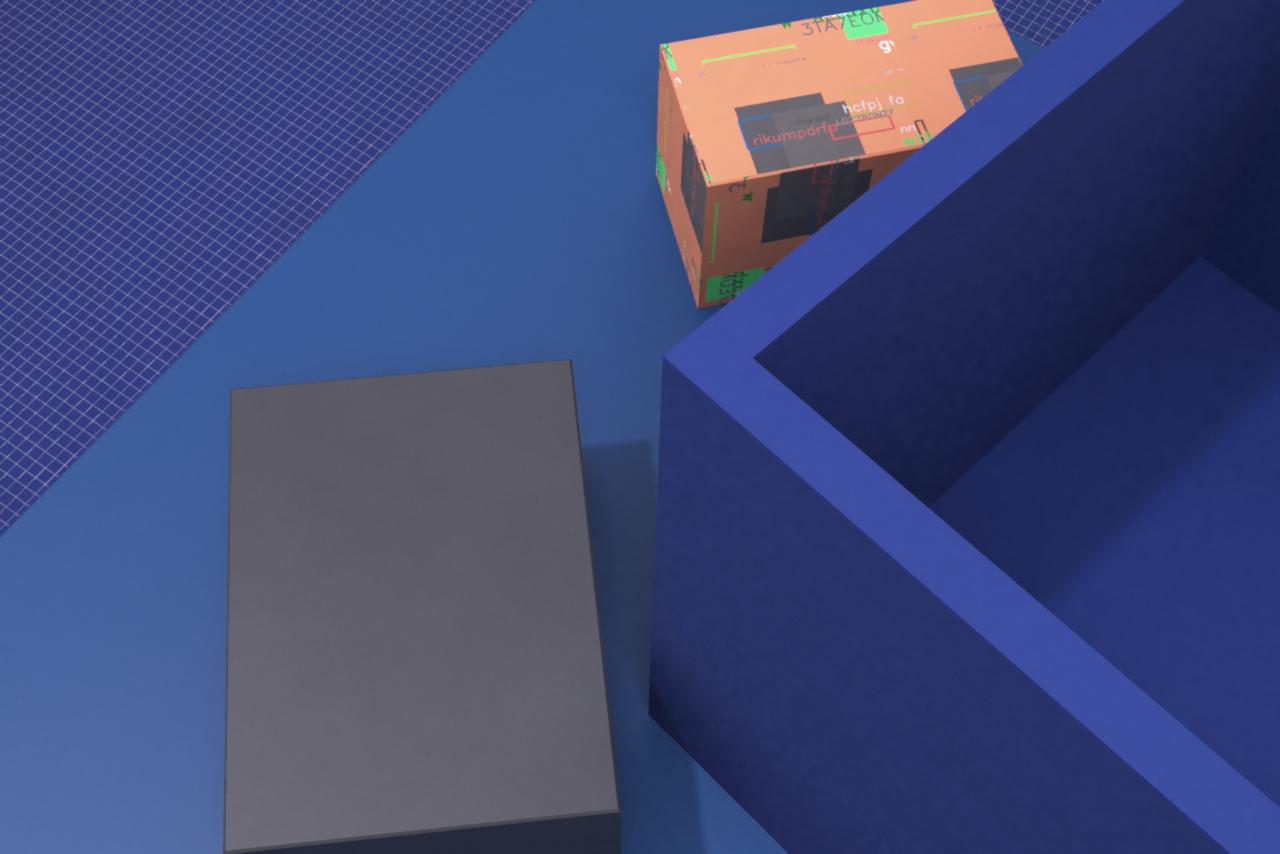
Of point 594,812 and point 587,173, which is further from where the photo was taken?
point 587,173

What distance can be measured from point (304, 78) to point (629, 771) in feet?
3.95

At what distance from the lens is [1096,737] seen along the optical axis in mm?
317

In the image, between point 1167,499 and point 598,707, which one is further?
point 1167,499

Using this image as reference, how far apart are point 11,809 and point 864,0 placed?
1.535ft

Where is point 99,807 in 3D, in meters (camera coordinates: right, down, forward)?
(-0.174, 0.123, 0.531)

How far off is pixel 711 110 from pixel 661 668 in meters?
0.20

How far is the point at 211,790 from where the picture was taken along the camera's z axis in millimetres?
535

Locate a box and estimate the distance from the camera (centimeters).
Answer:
(807,123), 58.1 centimeters

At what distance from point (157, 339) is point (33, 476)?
16.1 cm

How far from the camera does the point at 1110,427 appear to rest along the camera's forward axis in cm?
60.4

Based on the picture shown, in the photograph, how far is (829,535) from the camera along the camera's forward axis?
35.2 centimetres

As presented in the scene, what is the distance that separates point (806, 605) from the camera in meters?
0.39

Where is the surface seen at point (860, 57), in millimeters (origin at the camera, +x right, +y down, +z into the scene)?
(80, -134, 597)

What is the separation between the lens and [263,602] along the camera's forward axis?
493 millimetres

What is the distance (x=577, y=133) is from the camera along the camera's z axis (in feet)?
2.22

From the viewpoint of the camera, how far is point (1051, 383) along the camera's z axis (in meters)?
0.60

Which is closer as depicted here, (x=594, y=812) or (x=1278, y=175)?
(x=594, y=812)
